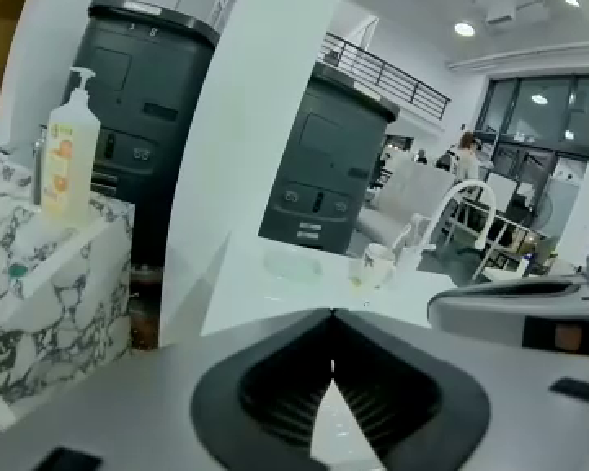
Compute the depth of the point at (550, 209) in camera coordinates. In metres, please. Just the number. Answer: 3.34
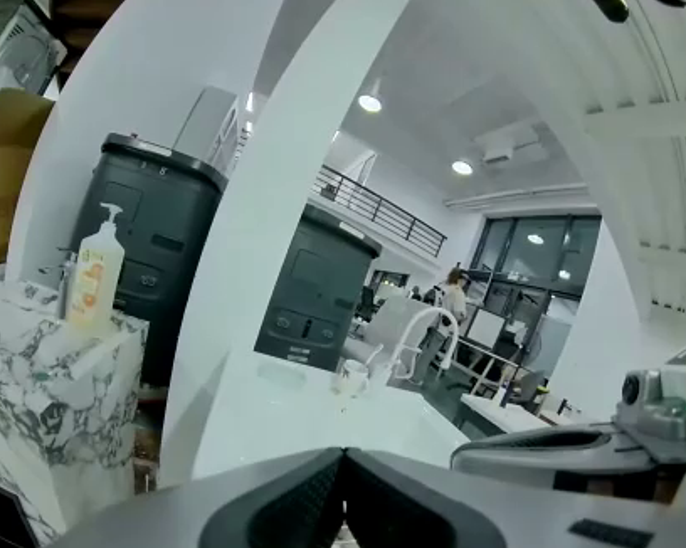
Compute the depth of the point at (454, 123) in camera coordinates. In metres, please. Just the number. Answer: 5.18
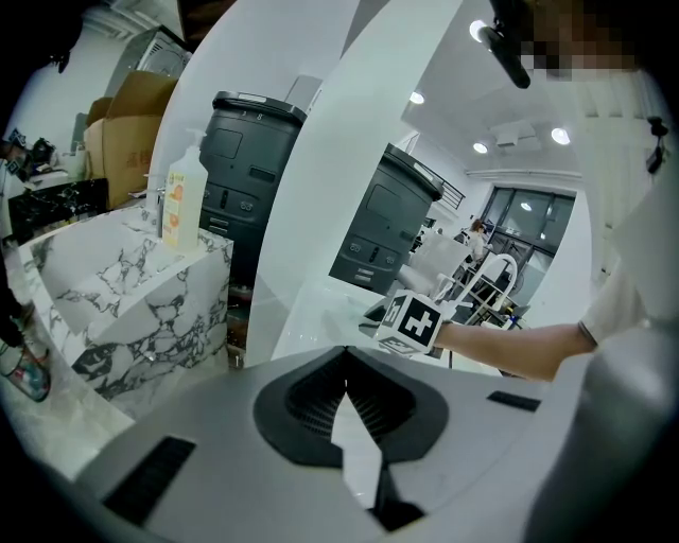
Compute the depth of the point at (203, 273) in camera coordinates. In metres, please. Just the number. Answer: 0.31
